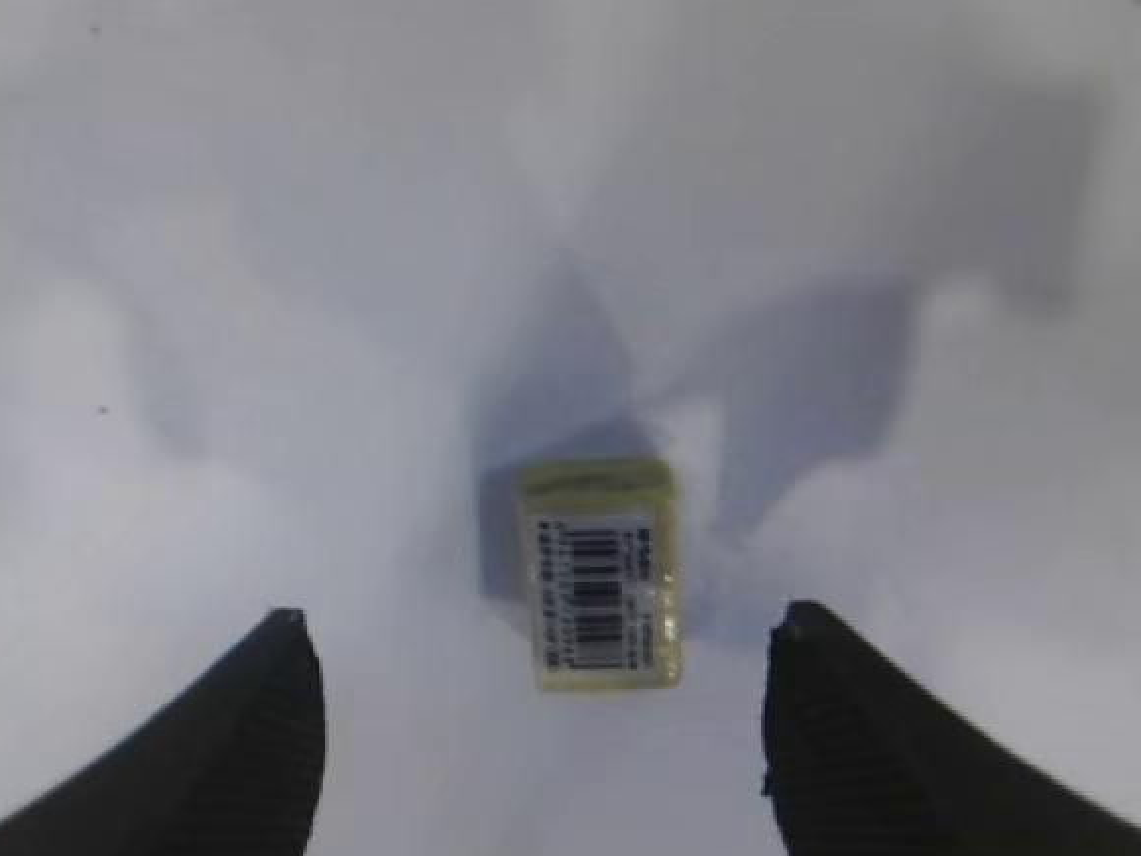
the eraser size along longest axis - 3.4cm.
